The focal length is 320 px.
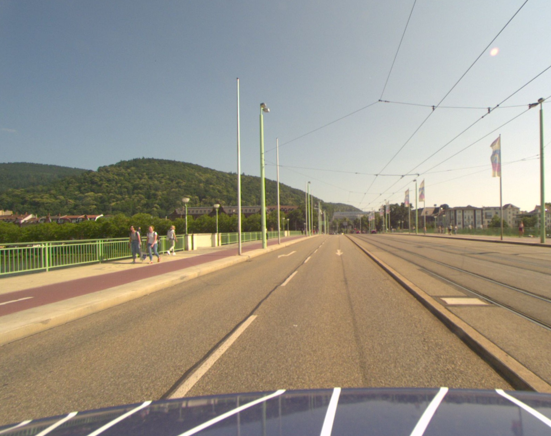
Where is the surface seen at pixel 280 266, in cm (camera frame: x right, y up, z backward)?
(35, -220, -1454)

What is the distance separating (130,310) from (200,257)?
10719mm

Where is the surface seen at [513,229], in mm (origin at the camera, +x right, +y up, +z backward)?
(27030, -1263, -31271)

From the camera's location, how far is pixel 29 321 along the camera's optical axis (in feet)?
21.4

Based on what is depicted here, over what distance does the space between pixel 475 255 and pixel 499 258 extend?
69.1 inches

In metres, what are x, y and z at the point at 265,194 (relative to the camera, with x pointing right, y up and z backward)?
(-0.52, 1.74, -24.29)

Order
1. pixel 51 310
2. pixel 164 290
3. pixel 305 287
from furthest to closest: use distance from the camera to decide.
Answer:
pixel 164 290 > pixel 305 287 > pixel 51 310

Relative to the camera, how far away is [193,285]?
35.3 feet

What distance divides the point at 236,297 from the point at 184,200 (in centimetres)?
1530

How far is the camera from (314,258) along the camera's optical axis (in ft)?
57.8

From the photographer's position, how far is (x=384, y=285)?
834 centimetres

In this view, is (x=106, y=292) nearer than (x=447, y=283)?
No

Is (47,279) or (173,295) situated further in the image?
(47,279)

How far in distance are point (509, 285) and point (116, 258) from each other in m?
15.8

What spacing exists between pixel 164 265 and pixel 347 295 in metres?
10.0

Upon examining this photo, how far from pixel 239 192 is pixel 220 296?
10367 mm

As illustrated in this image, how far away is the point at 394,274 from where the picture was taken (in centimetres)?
961

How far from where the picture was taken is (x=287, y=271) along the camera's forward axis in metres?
12.7

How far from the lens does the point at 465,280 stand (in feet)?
26.1

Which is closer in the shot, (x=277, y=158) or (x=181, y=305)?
(x=181, y=305)

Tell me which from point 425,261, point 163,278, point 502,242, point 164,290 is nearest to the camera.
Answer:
point 164,290

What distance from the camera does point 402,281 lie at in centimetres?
829

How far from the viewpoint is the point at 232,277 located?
1192 cm
